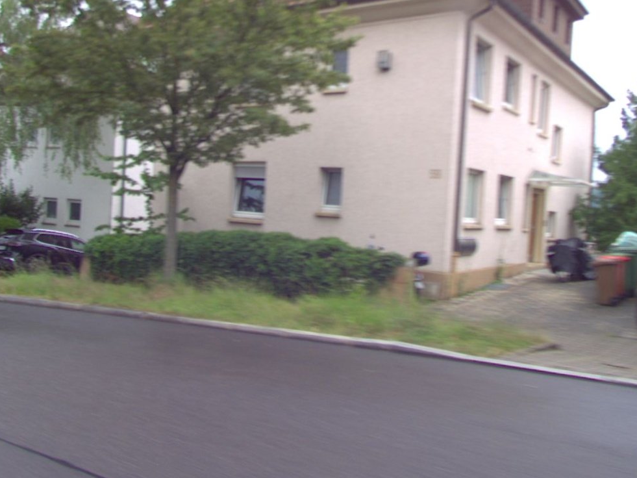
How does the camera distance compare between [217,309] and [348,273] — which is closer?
[217,309]

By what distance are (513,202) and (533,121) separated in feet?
8.40

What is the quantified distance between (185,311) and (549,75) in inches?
568

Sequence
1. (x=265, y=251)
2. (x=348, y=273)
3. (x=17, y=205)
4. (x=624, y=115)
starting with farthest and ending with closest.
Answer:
(x=624, y=115), (x=17, y=205), (x=265, y=251), (x=348, y=273)

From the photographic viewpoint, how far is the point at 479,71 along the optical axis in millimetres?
15600

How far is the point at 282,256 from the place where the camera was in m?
14.0

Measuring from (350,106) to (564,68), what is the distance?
8.23m

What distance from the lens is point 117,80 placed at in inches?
410

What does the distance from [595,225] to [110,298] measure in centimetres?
1754

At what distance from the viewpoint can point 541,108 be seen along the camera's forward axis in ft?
64.2

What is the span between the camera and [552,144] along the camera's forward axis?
20.3 meters

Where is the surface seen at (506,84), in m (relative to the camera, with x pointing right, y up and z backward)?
(4.87, 3.89, -16.68)

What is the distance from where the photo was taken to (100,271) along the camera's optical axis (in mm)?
17210

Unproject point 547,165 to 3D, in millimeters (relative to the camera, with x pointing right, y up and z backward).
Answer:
(7060, 2202, -19975)

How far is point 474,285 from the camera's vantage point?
15354 mm

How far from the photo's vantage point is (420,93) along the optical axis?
14.3 metres

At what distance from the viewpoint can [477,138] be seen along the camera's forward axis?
49.4ft

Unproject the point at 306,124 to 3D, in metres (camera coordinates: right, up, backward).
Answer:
(-0.25, 2.32, -13.33)

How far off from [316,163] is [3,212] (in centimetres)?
1434

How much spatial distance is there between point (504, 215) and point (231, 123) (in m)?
9.20

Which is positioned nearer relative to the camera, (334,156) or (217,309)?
(217,309)

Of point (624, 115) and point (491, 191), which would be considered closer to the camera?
point (491, 191)

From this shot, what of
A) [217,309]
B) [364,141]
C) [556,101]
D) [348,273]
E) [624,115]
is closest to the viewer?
[217,309]
